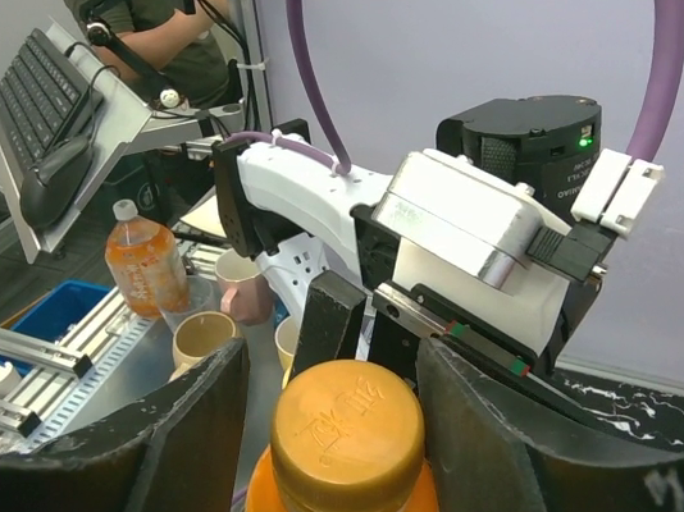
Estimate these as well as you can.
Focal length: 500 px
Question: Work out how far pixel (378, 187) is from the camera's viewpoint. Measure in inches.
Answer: Close to 13.7 inches.

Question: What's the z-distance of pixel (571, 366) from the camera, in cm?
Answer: That's 71.9 centimeters.

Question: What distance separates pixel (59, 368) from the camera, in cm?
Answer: It's 73.6 centimeters away.

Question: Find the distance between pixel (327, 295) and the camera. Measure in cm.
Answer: Maybe 17.9 centimeters.

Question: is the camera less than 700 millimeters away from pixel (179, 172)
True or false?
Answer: false

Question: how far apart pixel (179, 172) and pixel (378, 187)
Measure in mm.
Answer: approx 1106 millimeters

